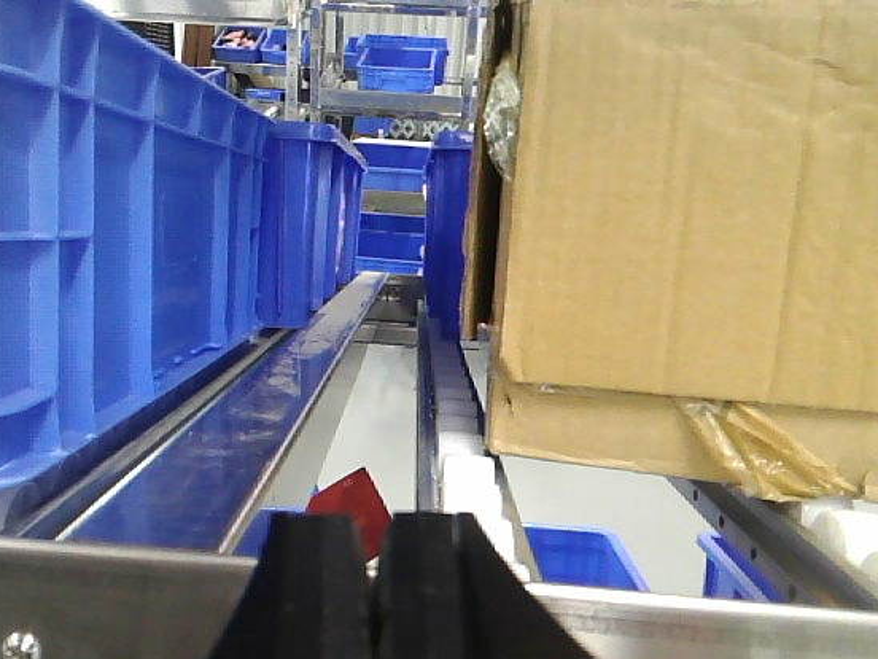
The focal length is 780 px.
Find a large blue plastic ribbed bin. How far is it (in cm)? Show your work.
Location: (446, 174)
Endpoints: (438, 318), (451, 130)
Apparent size = √((451 − 438)² + (318 − 130)²) = 188 px
Actual size ≈ 16.1 cm
Distance from the camera = focal length × actual size ÷ apparent size = 780 × 16.1 ÷ 188 = 66.8 cm
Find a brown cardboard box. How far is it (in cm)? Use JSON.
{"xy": [691, 242], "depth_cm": 30.5}
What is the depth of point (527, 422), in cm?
33.4
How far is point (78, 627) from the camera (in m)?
0.19
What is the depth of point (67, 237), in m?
0.28
